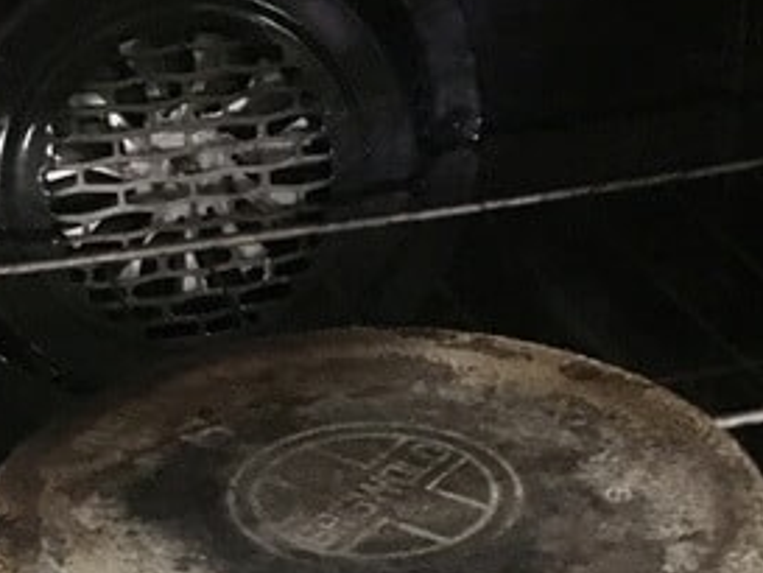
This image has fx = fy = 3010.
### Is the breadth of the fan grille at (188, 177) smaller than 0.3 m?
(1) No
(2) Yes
(2) Yes

